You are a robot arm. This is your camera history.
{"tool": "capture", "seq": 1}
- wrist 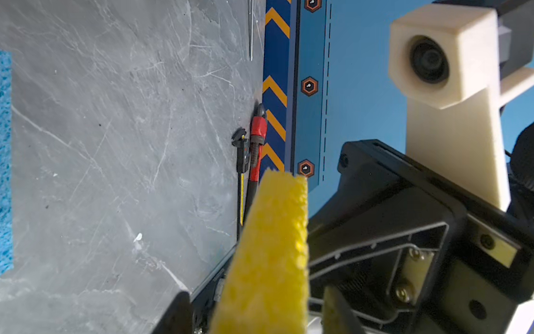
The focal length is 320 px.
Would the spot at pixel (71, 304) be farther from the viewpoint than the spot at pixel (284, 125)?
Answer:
No
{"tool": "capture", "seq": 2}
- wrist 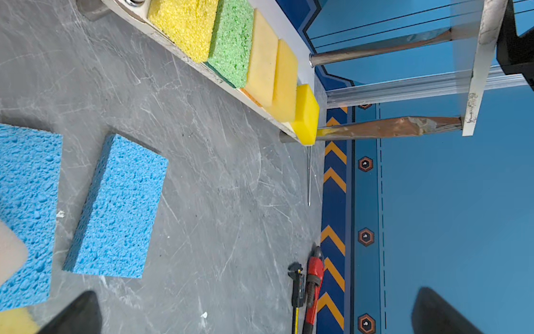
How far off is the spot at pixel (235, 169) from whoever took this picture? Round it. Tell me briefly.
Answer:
Around 21 inches.
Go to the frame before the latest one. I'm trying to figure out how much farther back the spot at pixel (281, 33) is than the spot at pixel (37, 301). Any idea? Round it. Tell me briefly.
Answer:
Roughly 22 inches farther from the camera.
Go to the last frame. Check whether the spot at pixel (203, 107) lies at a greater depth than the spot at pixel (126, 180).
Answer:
Yes
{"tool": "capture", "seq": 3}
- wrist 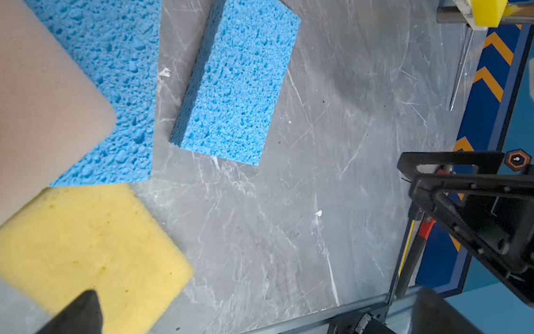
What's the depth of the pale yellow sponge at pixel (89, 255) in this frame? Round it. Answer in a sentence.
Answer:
It's roughly 7 inches from the lens.
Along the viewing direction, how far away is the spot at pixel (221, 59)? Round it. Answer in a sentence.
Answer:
The camera is 8 inches from the spot at pixel (221, 59).
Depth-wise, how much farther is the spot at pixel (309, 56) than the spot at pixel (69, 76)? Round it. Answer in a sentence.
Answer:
It's 7 inches deeper.
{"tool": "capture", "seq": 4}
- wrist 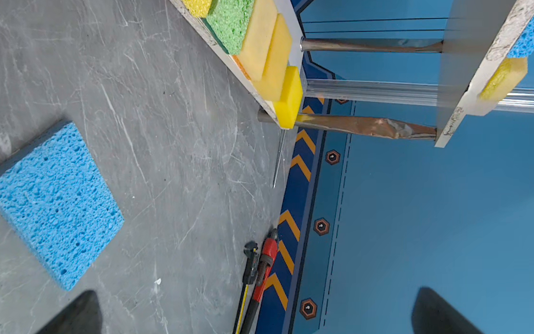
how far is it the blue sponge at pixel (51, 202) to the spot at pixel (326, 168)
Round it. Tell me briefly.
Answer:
Just about 32 inches.
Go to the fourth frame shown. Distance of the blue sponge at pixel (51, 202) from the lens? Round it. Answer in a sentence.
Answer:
I'd estimate 10 inches.
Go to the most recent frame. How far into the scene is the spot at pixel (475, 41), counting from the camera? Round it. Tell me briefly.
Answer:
Looks like 13 inches.
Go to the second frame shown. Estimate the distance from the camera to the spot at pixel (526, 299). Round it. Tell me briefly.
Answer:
29 inches from the camera.
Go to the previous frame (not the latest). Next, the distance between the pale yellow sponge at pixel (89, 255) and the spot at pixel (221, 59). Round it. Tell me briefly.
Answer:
Estimated: 5 inches.
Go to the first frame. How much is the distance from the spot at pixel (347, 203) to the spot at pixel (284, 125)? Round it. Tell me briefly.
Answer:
Roughly 27 inches.
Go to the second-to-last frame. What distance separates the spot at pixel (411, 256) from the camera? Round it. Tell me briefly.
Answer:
Roughly 26 inches from the viewpoint.
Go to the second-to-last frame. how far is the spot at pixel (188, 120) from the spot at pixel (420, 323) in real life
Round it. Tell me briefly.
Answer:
Around 6 inches, point to point.
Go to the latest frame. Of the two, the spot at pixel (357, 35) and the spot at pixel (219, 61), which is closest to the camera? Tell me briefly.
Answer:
the spot at pixel (219, 61)
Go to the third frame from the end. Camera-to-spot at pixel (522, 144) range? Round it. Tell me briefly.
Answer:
Maybe 32 inches.
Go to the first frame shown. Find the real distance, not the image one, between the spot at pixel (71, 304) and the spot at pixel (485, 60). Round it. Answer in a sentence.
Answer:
I get 12 inches.
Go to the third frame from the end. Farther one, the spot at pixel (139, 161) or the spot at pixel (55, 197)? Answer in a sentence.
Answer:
That would be the spot at pixel (139, 161).
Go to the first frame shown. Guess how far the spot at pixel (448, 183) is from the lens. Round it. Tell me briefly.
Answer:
6 inches or so.
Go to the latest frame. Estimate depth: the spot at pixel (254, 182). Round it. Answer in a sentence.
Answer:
The spot at pixel (254, 182) sits about 27 inches away.
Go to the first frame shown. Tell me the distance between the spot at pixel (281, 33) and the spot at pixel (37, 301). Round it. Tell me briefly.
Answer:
Somewhere around 28 inches.
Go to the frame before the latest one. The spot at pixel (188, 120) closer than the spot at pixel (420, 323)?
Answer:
No
